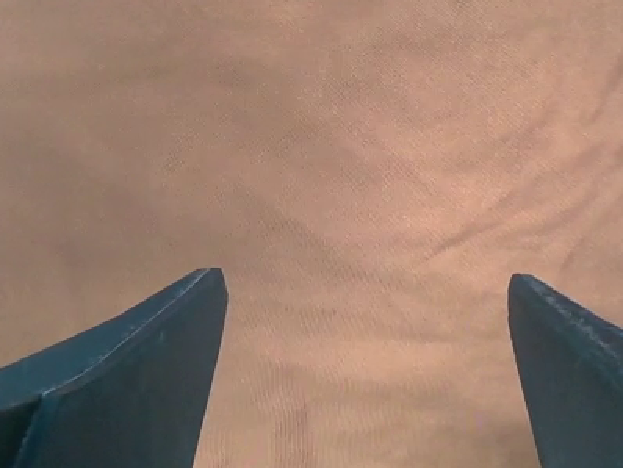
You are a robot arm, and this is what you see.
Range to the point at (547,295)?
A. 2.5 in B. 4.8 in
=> B
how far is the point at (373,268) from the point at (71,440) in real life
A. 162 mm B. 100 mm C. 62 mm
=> A
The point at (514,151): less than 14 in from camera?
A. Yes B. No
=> A
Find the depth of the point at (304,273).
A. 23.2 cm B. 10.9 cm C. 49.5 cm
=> A
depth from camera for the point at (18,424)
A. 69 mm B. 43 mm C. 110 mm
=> A
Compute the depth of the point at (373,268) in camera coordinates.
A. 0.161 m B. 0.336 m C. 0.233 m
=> C
